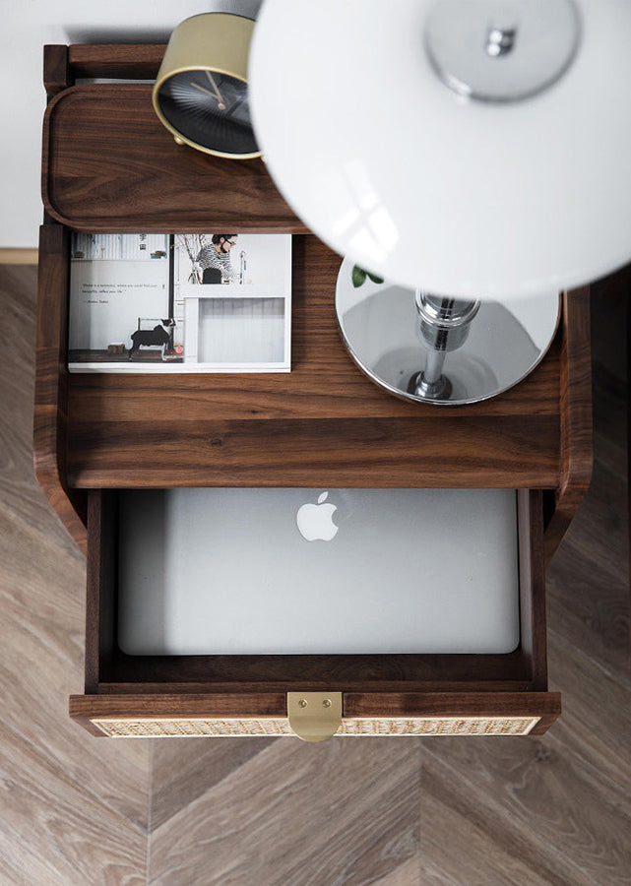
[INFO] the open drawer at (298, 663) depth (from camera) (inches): 40.9
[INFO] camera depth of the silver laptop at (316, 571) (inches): 41.4
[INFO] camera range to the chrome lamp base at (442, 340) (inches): 37.1
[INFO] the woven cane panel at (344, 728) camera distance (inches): 40.8
